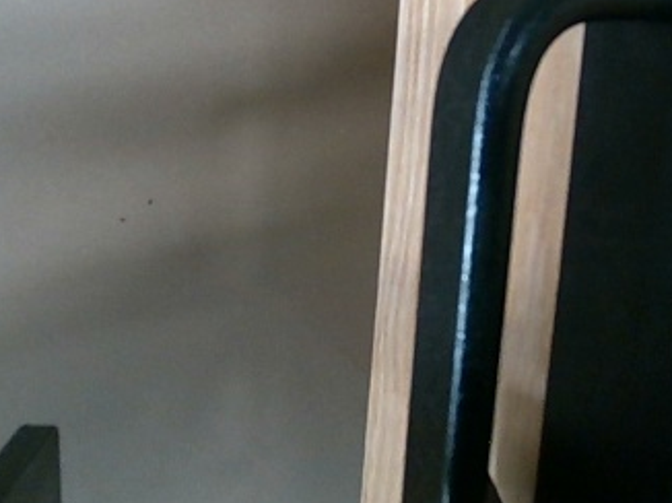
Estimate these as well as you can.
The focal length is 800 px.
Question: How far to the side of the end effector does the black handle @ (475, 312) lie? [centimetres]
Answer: Estimate: 3.5cm to the right.

